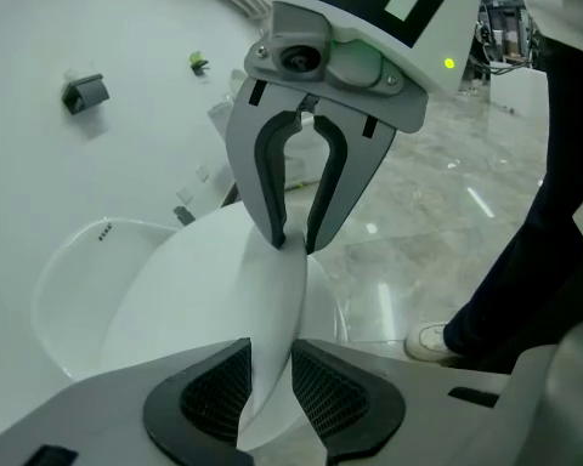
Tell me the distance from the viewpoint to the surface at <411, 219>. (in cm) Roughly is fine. Somewhere near 78cm.
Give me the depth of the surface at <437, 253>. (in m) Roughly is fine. The camera is 0.63m from the surface at <437, 253>.
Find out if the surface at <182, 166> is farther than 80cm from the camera yes
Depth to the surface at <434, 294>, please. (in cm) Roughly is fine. The surface at <434, 294> sits about 54cm away.
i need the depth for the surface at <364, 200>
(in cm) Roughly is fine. Roughly 97cm from the viewpoint.
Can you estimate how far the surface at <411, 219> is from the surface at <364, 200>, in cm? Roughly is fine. 26cm or so.
